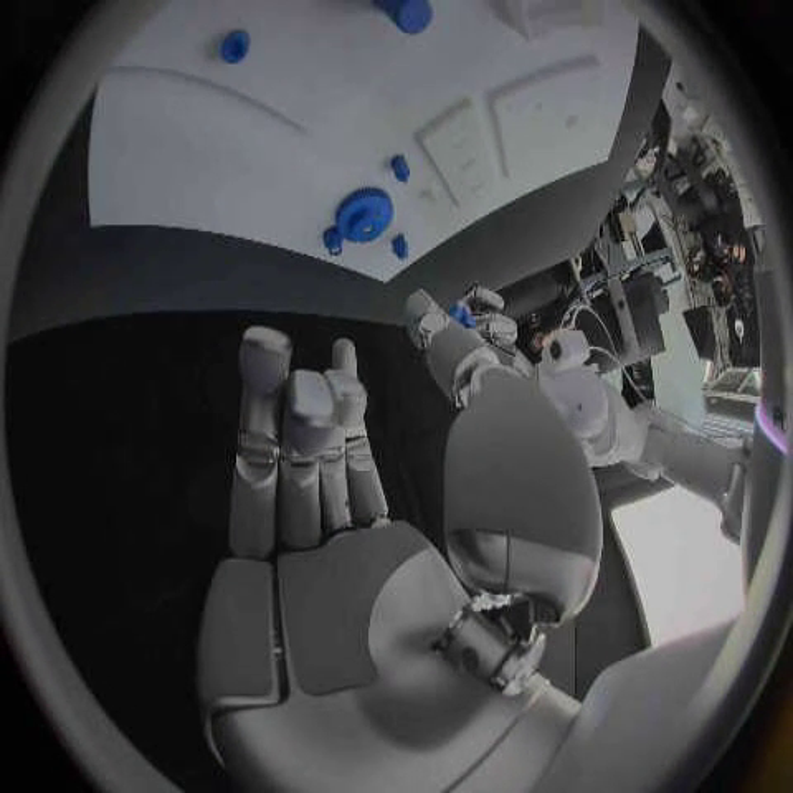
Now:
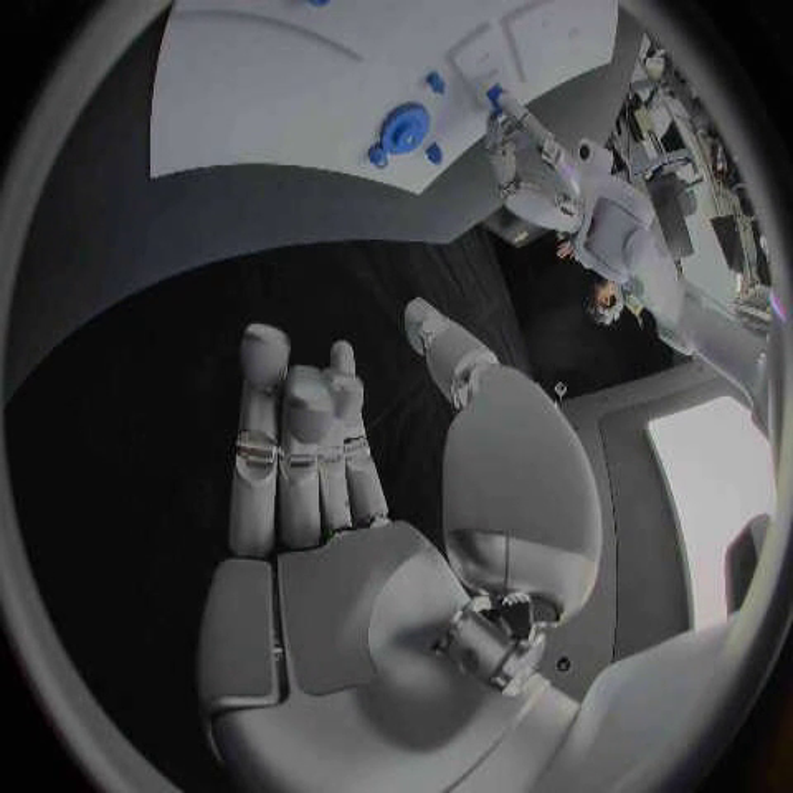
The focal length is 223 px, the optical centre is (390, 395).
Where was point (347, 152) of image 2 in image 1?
[299, 233]
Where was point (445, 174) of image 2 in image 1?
[414, 266]
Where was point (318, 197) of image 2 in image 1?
[271, 271]
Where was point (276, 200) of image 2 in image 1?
[225, 267]
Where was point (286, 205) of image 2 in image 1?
[236, 274]
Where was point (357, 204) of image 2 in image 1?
[316, 283]
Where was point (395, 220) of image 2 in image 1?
[360, 303]
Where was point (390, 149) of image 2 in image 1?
[346, 235]
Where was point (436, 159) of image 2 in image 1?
[402, 252]
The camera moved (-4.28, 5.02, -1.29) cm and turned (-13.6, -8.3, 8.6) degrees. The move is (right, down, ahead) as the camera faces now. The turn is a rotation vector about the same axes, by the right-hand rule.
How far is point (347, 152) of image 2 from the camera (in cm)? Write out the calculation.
Same point in image 1: (299, 233)
Lens distortion: too large to triangulate
Estimated depth ≈ 19.2 cm
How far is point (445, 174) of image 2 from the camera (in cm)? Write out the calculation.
Same point in image 1: (414, 266)
Lens distortion: too large to triangulate
Estimated depth ≈ 32.7 cm
